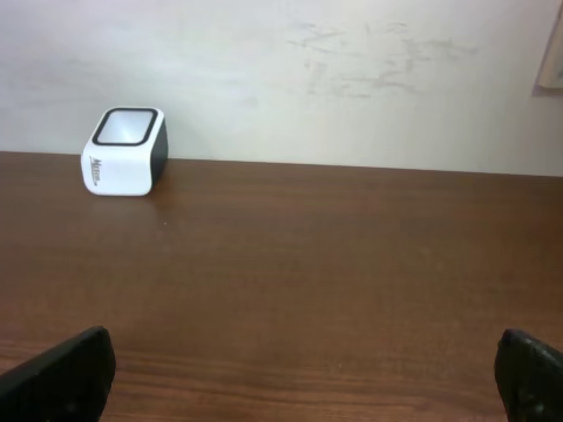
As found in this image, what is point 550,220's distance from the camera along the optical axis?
48.0 centimetres

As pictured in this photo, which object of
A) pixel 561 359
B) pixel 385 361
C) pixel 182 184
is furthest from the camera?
pixel 182 184

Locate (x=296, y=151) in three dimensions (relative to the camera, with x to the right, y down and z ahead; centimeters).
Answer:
(2.5, -9.7, 62.4)

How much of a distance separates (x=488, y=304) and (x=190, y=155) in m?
0.49

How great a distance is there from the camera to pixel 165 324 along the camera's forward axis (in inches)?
12.81

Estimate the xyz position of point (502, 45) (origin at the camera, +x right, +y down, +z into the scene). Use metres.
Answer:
(0.314, -0.236, 0.520)

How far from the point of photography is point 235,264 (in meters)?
0.40

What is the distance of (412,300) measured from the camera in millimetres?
350

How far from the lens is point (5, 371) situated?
28.7 cm

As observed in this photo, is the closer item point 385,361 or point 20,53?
point 385,361

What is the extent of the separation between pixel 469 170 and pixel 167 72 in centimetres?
50.6

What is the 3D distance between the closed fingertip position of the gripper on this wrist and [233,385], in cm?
20.5

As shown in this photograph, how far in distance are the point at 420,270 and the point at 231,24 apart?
0.42 metres

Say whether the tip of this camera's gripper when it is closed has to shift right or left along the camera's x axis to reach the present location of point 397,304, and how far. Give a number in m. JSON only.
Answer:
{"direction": "right", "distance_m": 0.102}

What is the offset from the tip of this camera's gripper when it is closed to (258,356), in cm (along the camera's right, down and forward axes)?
(-2.2, 7.8, 20.1)

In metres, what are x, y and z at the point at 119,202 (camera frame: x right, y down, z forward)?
(-0.213, -0.012, 0.512)

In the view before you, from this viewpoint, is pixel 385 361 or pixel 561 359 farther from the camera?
pixel 385 361

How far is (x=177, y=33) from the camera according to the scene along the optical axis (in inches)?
21.58

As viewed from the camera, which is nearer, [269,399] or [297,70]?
[269,399]

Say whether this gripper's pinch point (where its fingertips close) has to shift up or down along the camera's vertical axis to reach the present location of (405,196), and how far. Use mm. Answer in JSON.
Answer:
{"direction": "up", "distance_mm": 55}

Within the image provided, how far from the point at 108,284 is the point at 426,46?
0.51m

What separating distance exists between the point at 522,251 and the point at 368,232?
176 mm

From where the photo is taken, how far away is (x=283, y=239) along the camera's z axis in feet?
1.43

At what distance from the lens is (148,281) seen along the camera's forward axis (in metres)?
0.37

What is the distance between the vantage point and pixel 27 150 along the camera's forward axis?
66.1 centimetres

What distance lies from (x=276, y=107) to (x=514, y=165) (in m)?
0.40

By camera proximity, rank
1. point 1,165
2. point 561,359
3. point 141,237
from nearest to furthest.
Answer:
point 561,359, point 141,237, point 1,165
